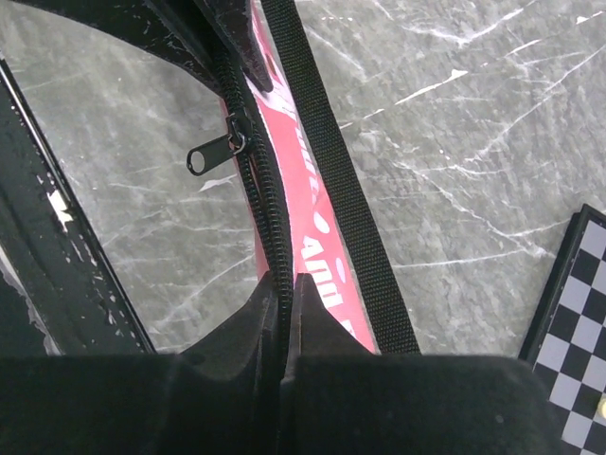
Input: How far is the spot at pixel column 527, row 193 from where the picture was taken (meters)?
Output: Roughly 0.487 m.
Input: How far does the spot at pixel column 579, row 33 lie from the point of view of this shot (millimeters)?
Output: Roughly 503 mm.
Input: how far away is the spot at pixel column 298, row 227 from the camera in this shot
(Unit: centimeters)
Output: Roughly 14.3 cm.
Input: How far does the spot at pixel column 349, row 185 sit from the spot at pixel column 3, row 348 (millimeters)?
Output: Roughly 344 mm.
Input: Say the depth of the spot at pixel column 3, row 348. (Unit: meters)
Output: Roughly 0.354 m.
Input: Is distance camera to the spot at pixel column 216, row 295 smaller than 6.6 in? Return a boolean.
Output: False
